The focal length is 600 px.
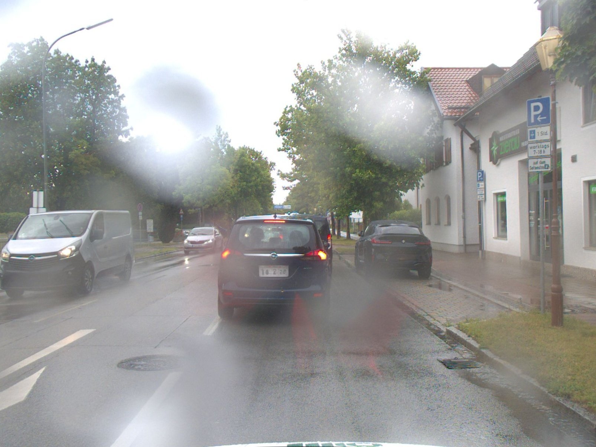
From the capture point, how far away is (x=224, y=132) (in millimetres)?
57416

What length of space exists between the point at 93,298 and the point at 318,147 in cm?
1725

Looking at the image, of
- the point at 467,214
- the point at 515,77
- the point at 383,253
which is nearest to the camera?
the point at 515,77

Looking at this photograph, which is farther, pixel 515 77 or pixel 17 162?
pixel 17 162

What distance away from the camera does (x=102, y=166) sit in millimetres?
32389

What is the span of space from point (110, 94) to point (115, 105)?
2.40 feet

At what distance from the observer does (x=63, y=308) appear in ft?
38.3

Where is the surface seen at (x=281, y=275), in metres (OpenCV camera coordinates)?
(-0.25, 0.73, 8.93)

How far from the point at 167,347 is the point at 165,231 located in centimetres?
4798

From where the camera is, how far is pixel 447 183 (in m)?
30.5

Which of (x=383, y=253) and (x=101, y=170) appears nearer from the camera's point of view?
(x=383, y=253)

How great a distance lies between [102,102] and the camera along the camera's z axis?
33394mm

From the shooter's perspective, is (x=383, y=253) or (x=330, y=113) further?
(x=330, y=113)

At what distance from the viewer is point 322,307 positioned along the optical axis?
908 cm

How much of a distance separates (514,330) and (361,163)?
21.2 meters

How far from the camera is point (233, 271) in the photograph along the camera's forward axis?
8.95 meters

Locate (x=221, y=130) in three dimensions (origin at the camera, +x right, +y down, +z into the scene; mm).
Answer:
(-7169, -8263, 56315)

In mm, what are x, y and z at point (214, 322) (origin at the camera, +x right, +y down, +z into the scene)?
(-1244, 1400, 8978)

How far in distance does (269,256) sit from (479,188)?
1680cm

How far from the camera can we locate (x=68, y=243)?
1394 cm

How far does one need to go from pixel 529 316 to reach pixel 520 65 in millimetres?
3781

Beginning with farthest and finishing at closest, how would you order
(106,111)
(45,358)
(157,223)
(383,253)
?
(157,223) > (106,111) > (383,253) > (45,358)

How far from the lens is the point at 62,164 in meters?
30.9
